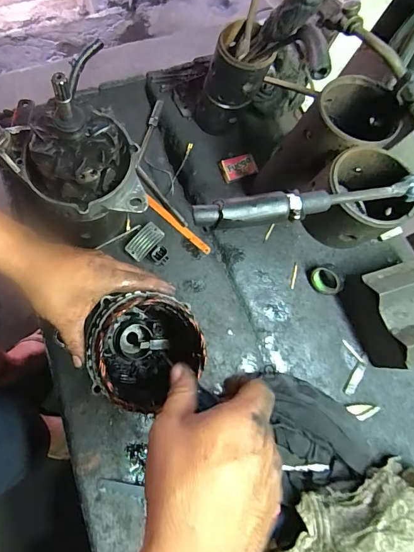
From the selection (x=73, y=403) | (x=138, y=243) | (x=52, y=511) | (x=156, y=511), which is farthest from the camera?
(x=52, y=511)

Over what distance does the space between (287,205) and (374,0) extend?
323 millimetres

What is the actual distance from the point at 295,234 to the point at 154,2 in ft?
7.073

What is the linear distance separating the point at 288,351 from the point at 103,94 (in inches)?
20.39

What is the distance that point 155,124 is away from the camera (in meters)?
0.615

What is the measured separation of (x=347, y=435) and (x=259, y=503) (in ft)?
0.894

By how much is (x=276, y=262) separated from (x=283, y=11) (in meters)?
0.347

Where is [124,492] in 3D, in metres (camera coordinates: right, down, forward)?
(-0.111, 0.262, 0.508)

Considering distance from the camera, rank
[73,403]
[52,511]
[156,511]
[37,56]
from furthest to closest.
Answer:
[37,56], [52,511], [73,403], [156,511]

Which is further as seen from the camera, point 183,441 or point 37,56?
point 37,56

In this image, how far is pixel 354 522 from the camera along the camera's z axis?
18.18 inches

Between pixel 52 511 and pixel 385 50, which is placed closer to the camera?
pixel 385 50

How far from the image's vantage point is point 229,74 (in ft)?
1.620

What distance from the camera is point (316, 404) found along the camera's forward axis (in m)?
0.519

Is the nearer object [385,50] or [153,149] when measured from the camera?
[385,50]

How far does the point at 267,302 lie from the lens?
593 millimetres

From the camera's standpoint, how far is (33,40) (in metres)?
1.798

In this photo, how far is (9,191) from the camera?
577mm

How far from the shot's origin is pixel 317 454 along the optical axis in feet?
1.670

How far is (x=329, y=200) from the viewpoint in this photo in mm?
376

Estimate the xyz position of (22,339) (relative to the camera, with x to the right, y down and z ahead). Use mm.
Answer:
(-640, 207, 1237)

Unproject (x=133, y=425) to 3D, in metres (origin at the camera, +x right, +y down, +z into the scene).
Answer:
(-0.104, 0.190, 0.528)

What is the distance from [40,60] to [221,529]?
2.320 metres
